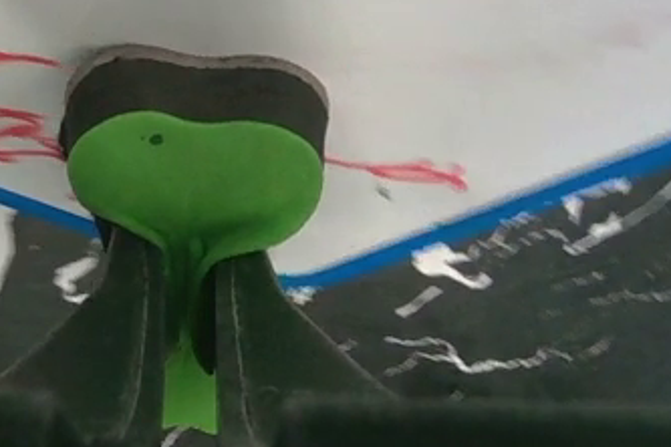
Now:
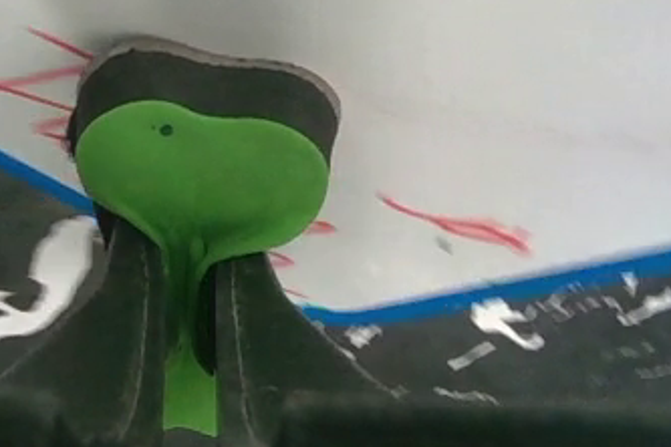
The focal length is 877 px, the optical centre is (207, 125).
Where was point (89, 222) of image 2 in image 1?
[4, 211]
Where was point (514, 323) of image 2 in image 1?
[459, 264]
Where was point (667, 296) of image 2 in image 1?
[613, 222]
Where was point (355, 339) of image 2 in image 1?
[298, 297]
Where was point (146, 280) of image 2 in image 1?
on the gripper
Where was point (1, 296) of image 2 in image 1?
out of view
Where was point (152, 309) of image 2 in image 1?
on the gripper
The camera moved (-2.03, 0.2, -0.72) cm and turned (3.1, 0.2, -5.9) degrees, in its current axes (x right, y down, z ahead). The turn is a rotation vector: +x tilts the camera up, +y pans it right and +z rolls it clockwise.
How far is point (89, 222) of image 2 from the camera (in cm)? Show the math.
In image 1: (4, 211)
Lens distortion: small
With the camera's turn undone = (4, 211) rotated by (-3.1, -0.2, 5.9) degrees = (-11, 238)
Shift in x = -11 - 89 = -100 px
Pixels from centre = -11 - 207 = -218 px
Depth = (focal length * move right - pixels from centre * move ahead) / shift = (877 * (-2.03) - (-218) * (-0.72)) / (-100) = (-1780.31 - 156.96) / (-100) = -1937.27 / (-100) = 19.4 cm
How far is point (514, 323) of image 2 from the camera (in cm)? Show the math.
In image 1: (459, 264)
Lens distortion: small
With the camera's turn undone = (459, 264) rotated by (-3.1, -0.2, 5.9) degrees = (440, 338)
Shift in x = 440 - 514 = -74 px
Pixels from centre = 440 - 207 = 233 px
Depth = (focal length * move right - pixels from centre * move ahead) / shift = (877 * (-2.03) - 233 * (-0.72)) / (-74) = (-1780.31 - (-167.76)) / (-74) = -1612.55 / (-74) = 21.8 cm
